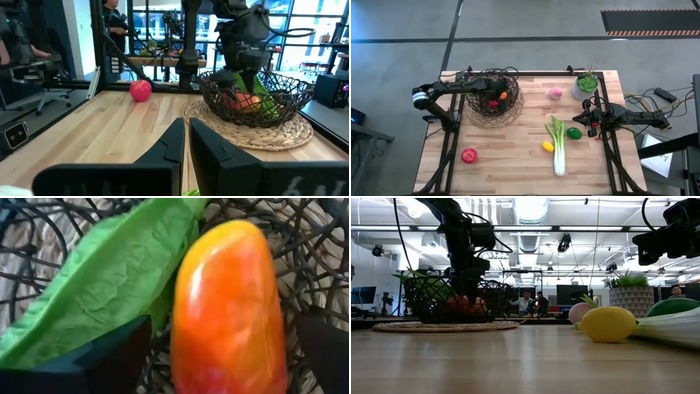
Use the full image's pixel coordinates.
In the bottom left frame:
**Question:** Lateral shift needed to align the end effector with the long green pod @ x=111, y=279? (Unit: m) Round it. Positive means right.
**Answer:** -0.06

